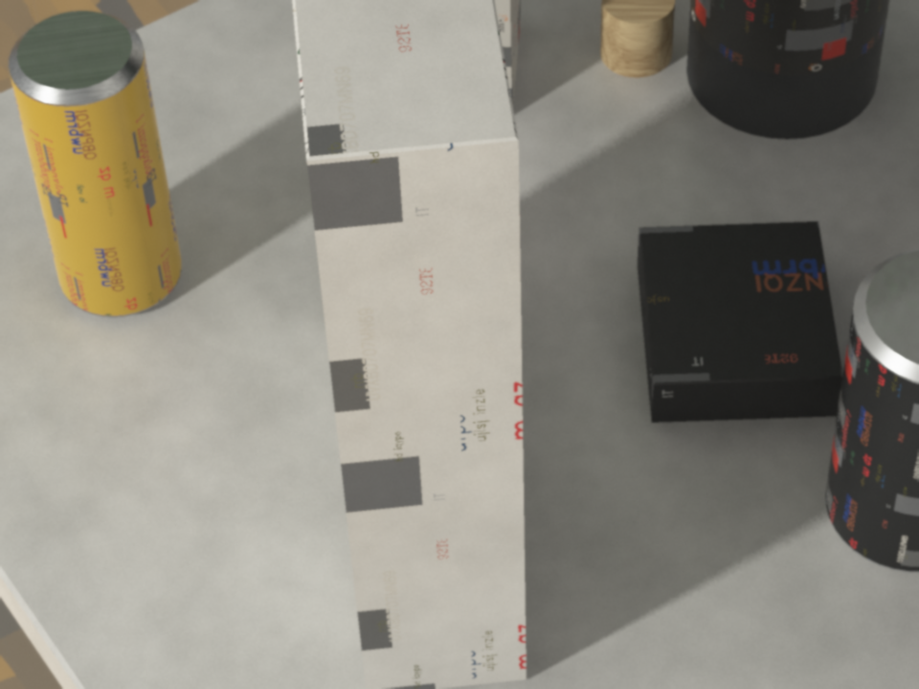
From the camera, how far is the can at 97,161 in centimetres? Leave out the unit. 94.4
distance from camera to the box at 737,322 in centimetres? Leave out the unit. 97.5
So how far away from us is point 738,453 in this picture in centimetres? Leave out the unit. 96.5
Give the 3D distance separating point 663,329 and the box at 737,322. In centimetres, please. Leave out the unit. 3.0
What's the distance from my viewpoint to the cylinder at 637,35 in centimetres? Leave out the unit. 108.6
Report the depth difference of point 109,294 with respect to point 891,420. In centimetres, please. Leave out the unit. 14.7
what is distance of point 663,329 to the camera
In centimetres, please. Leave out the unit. 97.4
